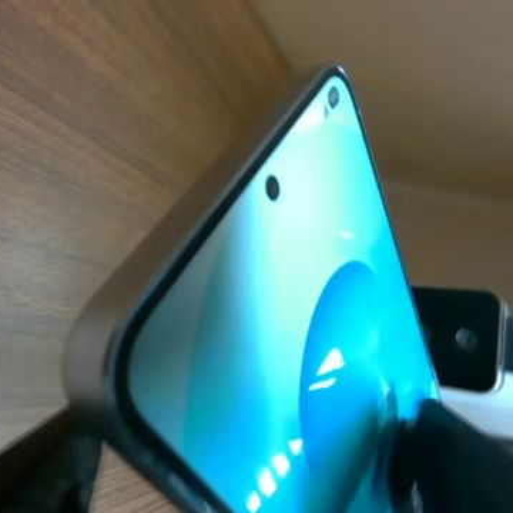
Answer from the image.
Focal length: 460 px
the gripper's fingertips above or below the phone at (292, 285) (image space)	below
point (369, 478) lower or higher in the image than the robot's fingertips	lower
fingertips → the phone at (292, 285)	3.8 cm
